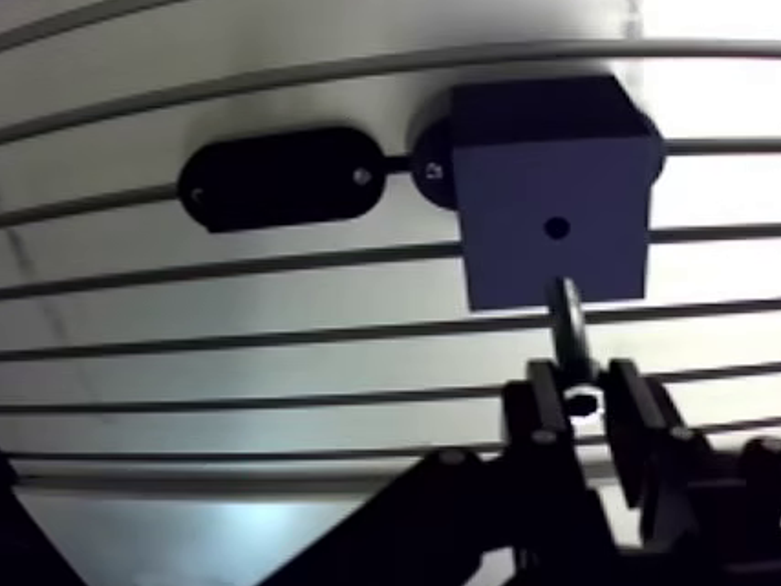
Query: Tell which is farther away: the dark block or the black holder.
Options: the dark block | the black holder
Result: the black holder
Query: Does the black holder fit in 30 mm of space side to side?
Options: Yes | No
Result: No
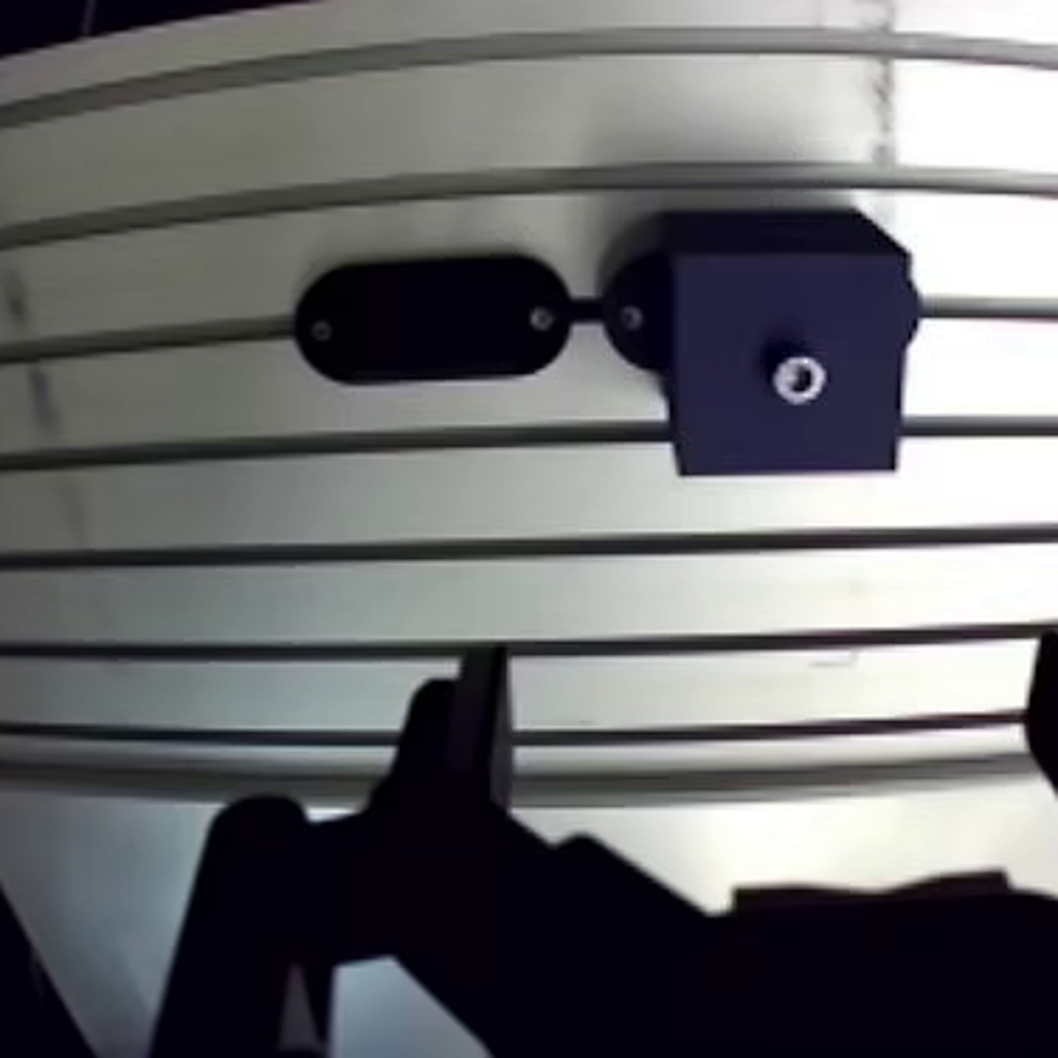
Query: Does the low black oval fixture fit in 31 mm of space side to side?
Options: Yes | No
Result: No
